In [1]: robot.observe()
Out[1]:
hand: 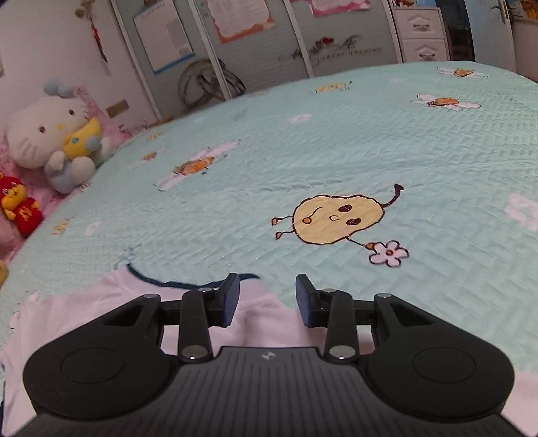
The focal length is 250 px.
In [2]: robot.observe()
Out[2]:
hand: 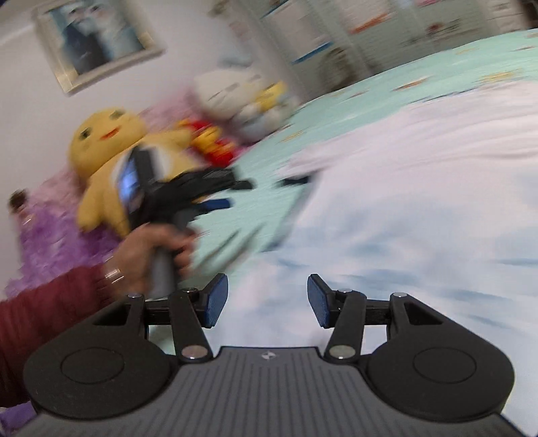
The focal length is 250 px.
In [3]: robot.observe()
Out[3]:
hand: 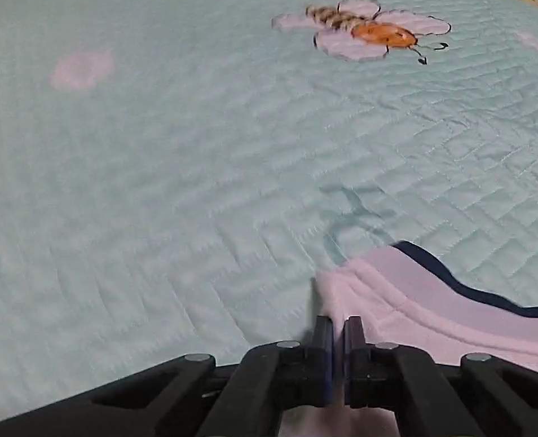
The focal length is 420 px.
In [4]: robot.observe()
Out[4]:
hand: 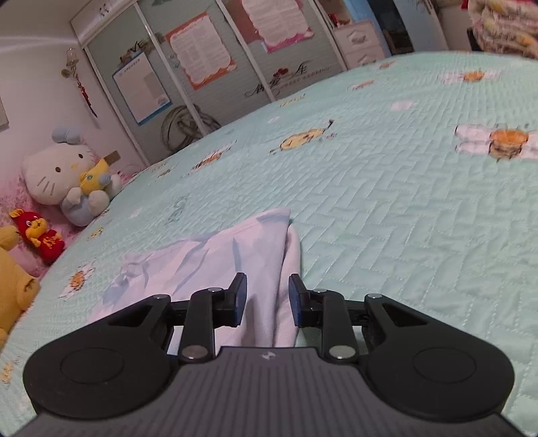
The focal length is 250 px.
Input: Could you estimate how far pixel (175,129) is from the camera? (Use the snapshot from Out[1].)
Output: 874 millimeters.
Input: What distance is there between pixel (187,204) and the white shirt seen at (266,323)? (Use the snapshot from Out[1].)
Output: 240 millimeters.
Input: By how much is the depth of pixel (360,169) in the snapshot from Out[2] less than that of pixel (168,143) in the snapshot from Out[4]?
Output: 1762 millimeters.
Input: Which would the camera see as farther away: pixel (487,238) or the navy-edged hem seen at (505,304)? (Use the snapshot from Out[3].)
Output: Pixel (487,238).
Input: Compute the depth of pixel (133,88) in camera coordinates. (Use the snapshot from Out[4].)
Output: 1852 millimeters.
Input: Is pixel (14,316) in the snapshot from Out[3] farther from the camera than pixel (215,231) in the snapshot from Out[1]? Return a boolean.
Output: False
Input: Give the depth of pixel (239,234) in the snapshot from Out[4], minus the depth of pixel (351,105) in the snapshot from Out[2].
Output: -609 millimeters.
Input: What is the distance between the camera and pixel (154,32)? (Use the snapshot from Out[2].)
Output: 1409 millimeters.
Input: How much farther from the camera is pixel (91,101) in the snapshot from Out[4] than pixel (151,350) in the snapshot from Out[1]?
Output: 1588 millimeters.
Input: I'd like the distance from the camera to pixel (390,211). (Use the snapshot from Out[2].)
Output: 272 millimeters.
